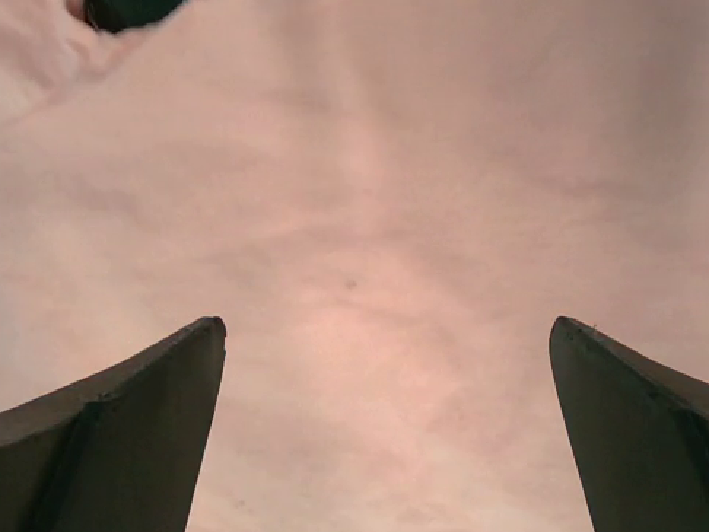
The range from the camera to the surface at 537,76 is 21.9 cm.
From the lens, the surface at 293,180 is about 26.6 cm away.
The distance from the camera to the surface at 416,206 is 25.4 cm.
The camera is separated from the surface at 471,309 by 26.6 cm.
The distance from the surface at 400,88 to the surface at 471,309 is 10.6 cm.
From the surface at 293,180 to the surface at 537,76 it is 11.6 cm.
